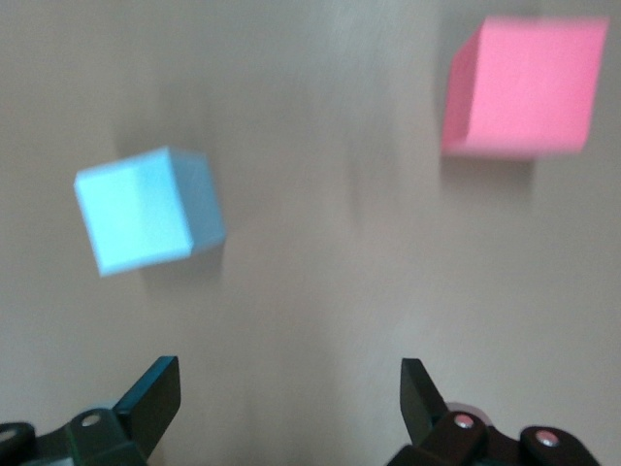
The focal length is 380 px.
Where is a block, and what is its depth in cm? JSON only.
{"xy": [149, 208], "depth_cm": 21.8}
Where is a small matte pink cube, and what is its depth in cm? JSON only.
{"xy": [522, 80], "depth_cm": 19.2}
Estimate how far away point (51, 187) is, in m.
0.286
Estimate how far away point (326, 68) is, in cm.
25.7
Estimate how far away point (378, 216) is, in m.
0.266
